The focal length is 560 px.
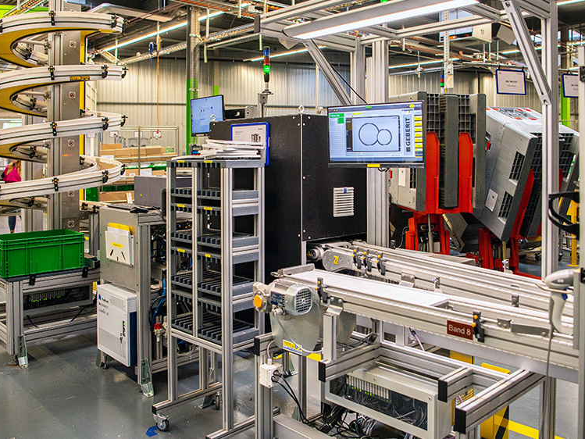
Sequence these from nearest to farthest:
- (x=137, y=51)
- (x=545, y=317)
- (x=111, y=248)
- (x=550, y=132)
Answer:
1. (x=545, y=317)
2. (x=550, y=132)
3. (x=111, y=248)
4. (x=137, y=51)

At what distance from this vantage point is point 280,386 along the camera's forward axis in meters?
3.91

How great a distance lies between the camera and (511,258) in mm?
5789

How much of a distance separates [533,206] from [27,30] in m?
4.77

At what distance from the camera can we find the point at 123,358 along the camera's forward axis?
387cm

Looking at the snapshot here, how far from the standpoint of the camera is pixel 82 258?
4.72 m

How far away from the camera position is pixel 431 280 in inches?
109

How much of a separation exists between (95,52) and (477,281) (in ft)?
31.7

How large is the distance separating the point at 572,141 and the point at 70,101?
485 centimetres

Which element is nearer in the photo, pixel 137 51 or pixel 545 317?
pixel 545 317

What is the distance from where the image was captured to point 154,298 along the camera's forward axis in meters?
3.95

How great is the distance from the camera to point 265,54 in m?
5.28

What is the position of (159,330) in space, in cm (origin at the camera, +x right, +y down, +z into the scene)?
(-89, 74, 377)

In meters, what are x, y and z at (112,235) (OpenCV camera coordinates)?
(-1.29, 0.12, 4.03)

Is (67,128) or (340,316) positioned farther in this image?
(67,128)

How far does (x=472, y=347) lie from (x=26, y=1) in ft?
22.3

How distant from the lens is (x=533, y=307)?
2.34 m

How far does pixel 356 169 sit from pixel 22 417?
2665 millimetres

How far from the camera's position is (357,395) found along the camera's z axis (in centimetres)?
248

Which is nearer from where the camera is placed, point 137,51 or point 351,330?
point 351,330

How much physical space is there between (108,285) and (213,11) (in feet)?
23.6

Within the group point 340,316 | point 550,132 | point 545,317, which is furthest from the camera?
point 550,132

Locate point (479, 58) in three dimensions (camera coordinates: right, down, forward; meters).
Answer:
(3.89, -3.35, 11.45)
